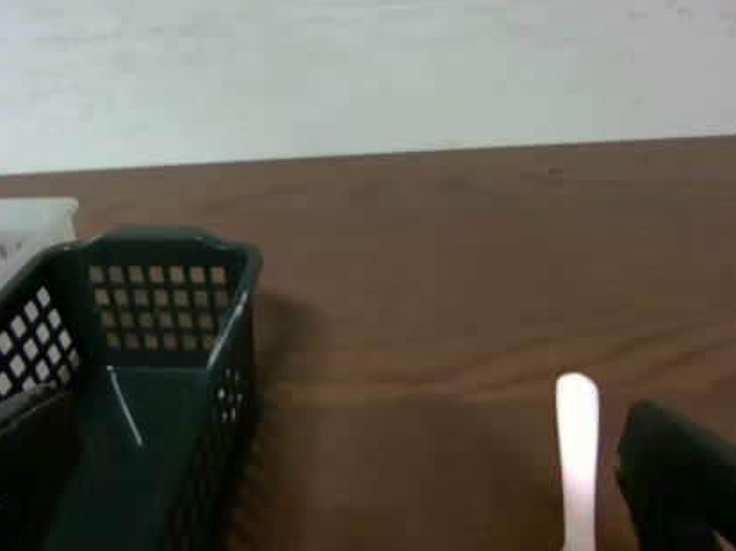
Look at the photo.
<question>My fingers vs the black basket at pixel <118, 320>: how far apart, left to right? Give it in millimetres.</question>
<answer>134 mm left</answer>
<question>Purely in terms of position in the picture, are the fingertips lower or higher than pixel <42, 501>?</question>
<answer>Higher</answer>
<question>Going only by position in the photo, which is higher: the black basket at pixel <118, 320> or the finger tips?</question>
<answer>The black basket at pixel <118, 320></answer>
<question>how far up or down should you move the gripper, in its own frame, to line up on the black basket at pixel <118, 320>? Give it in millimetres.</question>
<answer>119 mm down</answer>
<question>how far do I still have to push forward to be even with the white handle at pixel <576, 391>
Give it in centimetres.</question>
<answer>18.3 cm</answer>
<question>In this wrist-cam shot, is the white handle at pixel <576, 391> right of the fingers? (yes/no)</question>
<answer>Yes</answer>
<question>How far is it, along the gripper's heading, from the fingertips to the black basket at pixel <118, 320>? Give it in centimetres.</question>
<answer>21.3 cm</answer>
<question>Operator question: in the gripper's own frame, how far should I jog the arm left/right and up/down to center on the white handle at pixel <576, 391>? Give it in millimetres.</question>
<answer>128 mm right; 145 mm down</answer>
